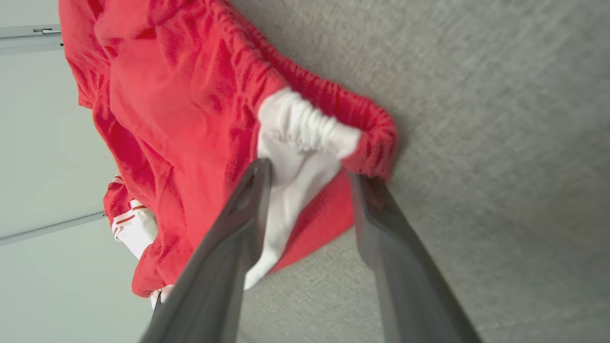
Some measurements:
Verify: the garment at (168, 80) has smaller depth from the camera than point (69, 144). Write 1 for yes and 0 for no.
1
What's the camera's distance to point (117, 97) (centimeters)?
17.7 cm.
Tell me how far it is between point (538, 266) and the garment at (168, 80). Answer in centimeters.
12.8 cm.
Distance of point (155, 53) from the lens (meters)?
0.135 m.
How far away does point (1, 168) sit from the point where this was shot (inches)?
35.6 in.
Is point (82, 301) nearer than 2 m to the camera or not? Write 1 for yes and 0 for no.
1
